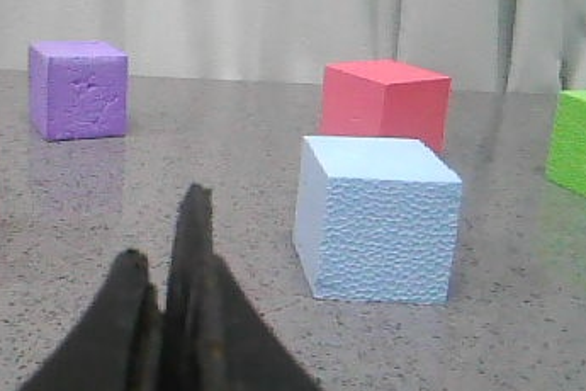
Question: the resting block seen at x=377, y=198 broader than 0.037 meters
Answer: yes

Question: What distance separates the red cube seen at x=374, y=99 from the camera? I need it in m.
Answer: 0.543

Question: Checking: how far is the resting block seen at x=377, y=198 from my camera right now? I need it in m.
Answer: 0.363

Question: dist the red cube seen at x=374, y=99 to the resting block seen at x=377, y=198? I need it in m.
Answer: 0.191

